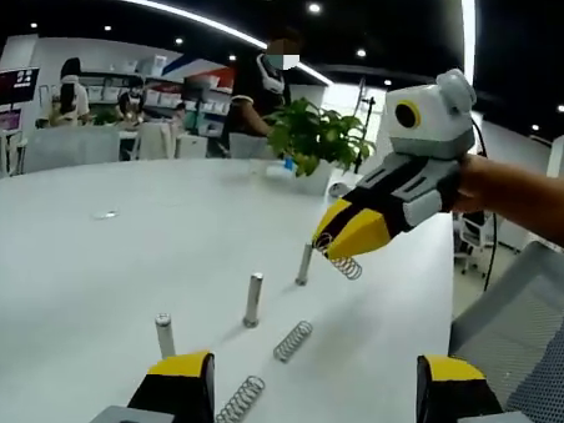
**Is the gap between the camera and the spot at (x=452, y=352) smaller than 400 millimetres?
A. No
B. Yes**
B

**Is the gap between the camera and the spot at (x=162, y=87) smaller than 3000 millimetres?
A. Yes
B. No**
B

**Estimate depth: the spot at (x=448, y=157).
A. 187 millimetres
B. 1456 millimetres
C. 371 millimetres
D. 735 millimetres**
A

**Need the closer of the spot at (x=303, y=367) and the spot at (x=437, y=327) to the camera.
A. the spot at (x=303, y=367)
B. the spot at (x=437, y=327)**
A

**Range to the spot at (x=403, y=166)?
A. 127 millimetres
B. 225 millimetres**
B

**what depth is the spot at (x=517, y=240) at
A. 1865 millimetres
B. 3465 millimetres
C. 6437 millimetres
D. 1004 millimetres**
B

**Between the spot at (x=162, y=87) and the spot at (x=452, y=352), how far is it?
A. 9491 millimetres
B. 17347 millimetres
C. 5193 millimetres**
C

